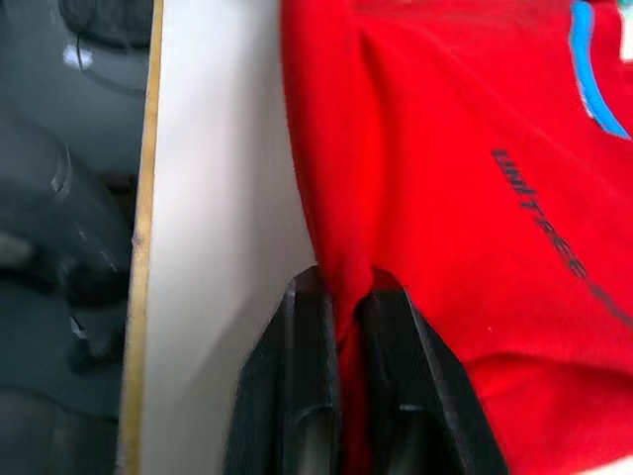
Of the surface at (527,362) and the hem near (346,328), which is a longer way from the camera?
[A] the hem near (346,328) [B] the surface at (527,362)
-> B
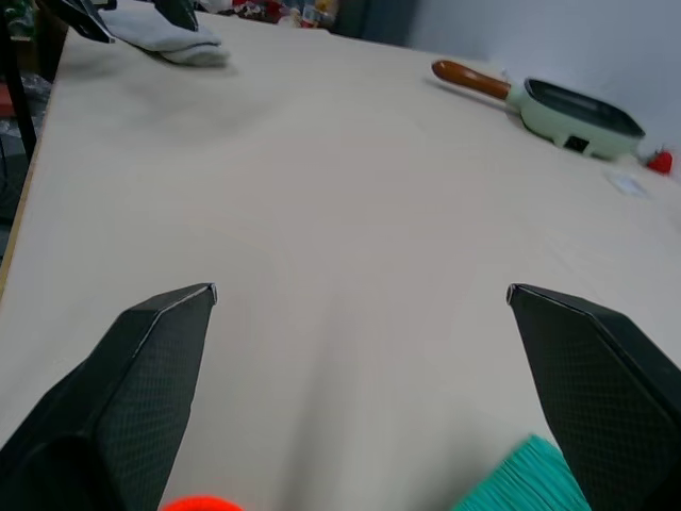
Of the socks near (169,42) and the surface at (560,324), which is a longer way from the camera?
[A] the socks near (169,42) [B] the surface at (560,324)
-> A
